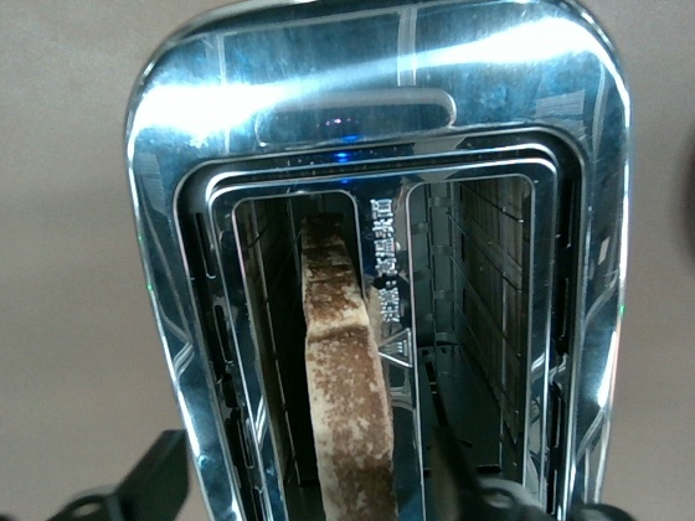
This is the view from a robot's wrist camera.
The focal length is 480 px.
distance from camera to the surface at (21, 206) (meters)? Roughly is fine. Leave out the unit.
0.33
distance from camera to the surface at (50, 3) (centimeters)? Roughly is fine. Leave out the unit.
29
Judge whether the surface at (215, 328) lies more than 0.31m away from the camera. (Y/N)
N.
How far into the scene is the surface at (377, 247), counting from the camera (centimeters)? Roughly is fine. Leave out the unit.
15
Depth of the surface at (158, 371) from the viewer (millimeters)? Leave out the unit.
369
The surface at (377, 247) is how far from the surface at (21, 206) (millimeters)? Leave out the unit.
301
